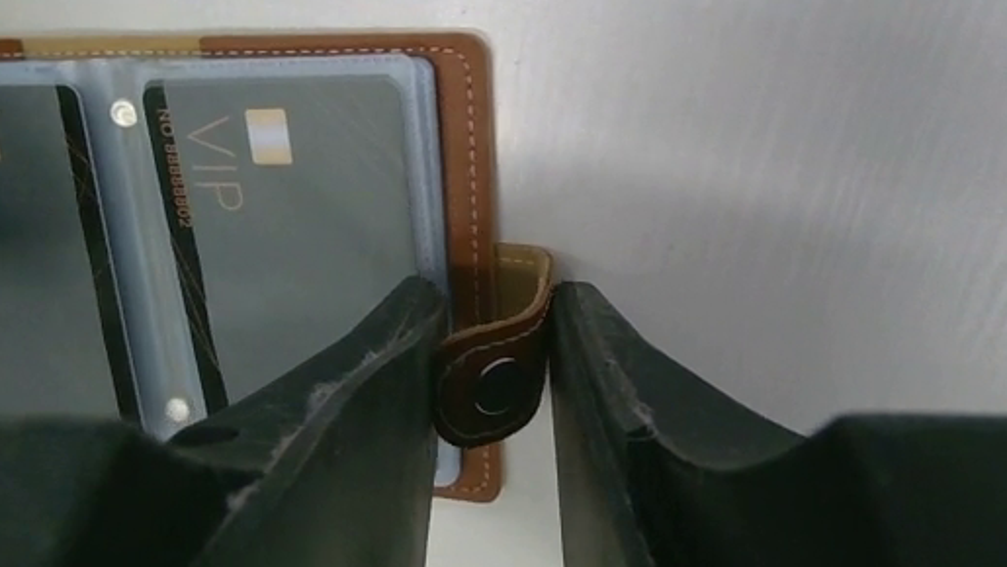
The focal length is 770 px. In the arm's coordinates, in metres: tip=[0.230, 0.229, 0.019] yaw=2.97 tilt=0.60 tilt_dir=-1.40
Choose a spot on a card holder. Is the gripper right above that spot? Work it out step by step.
Card holder: at (495, 352)
Spot straight below the gripper: (501, 299)
Gap right in the picture ≈ 0.005 m
Gap up in the picture ≈ 0.002 m
Picture right, in the arm's axes = (cos(yaw), sin(yaw)) = (cos(2.97), sin(2.97)) = (-0.985, 0.171)
Picture up, in the arm's axes = (-sin(yaw), cos(yaw)) = (-0.171, -0.985)
Move = gap right × picture right + gap up × picture up = 0.005 × (-0.985, 0.171) + 0.002 × (-0.171, -0.985) = (-0.005, -0.001) m
Goal = tip + move = (0.230, 0.229) + (-0.005, -0.001) = (0.225, 0.228) m
Length of the move = √((-0.005)² + (-0.001)²) = 0.005 m
Lined up (within 0.02 m)? 0.005 < 0.02, so yes
